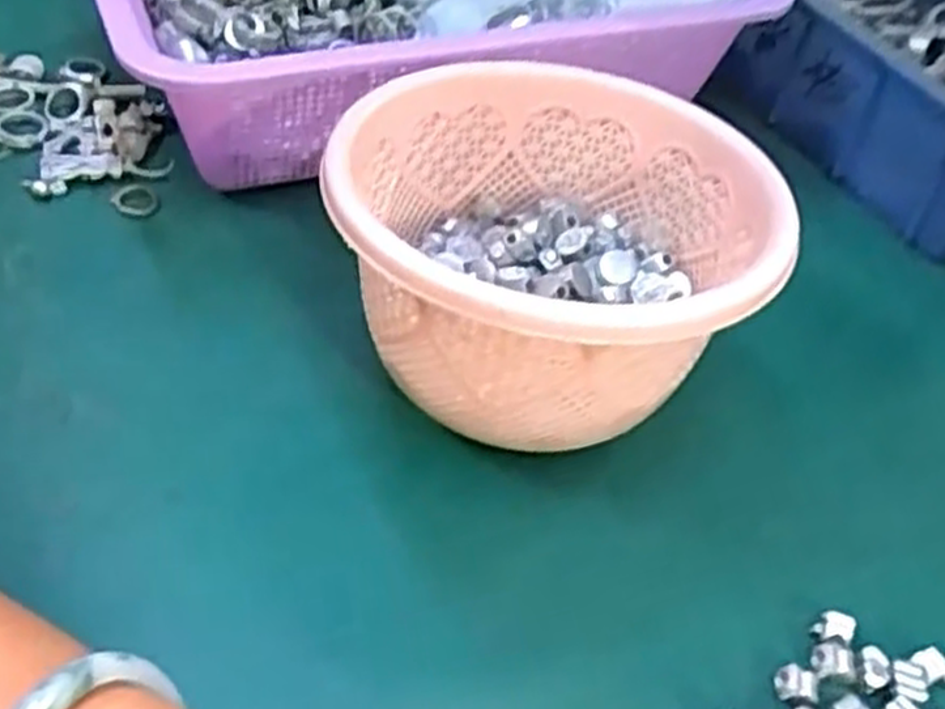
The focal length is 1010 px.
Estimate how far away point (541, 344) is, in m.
0.309
